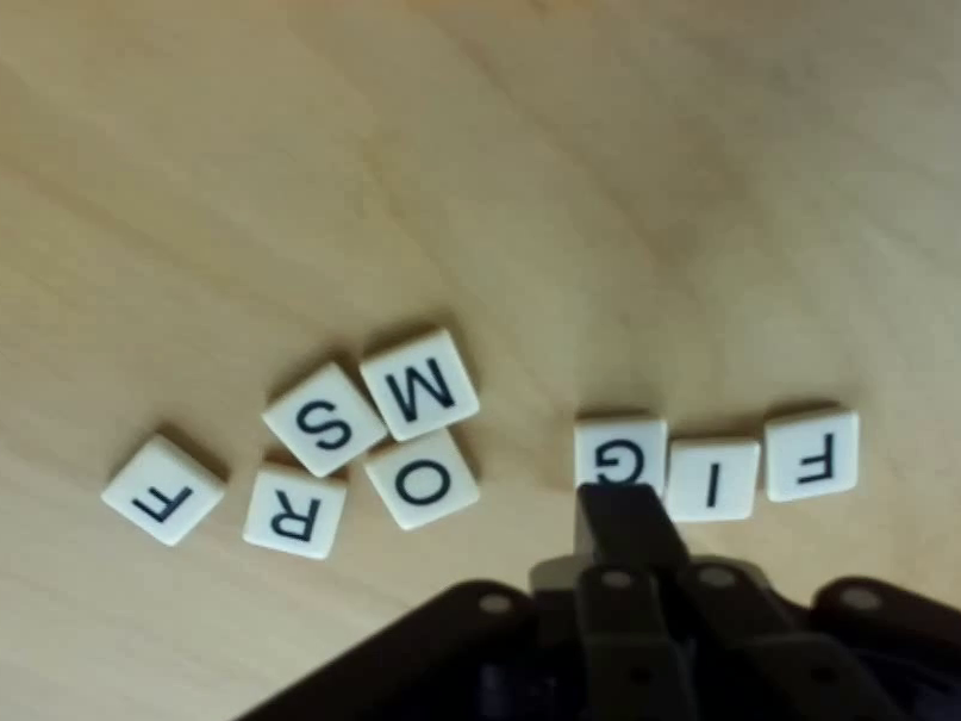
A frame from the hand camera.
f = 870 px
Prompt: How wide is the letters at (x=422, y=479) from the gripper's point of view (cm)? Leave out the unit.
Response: 1.9

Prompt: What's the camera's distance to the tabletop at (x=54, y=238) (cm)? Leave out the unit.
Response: 15.7

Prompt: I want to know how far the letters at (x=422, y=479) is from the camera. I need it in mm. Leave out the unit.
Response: 178

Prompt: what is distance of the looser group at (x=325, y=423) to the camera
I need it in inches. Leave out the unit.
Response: 6.8

